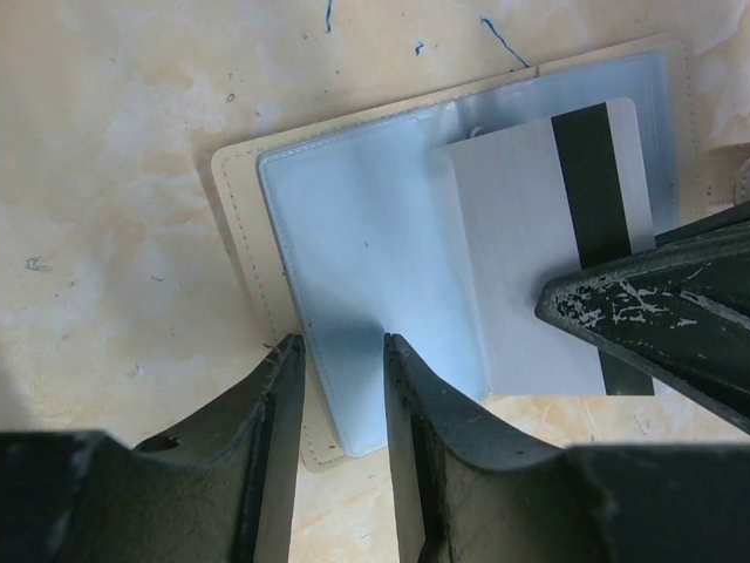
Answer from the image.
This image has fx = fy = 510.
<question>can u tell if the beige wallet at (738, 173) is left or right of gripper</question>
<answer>The answer is right.</answer>
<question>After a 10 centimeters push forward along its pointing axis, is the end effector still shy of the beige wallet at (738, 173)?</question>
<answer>No</answer>
